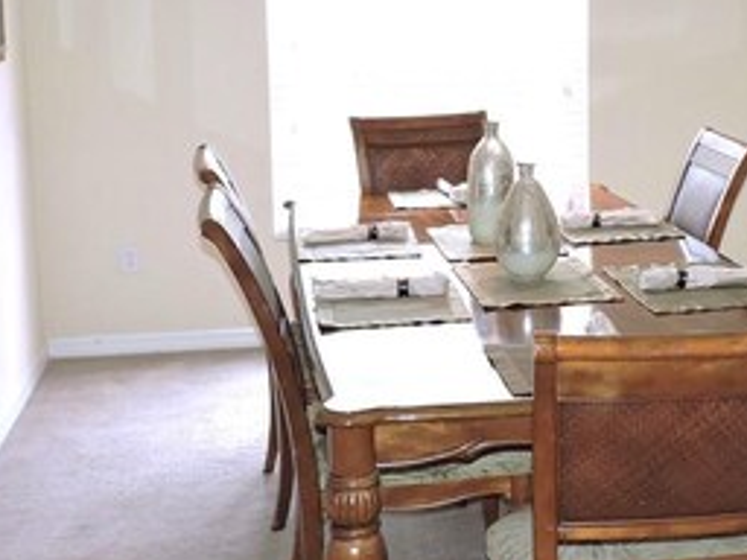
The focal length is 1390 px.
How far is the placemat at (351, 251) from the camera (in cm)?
353.5
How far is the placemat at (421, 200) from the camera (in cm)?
425.4
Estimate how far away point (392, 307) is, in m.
2.912
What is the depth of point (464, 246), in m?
3.563
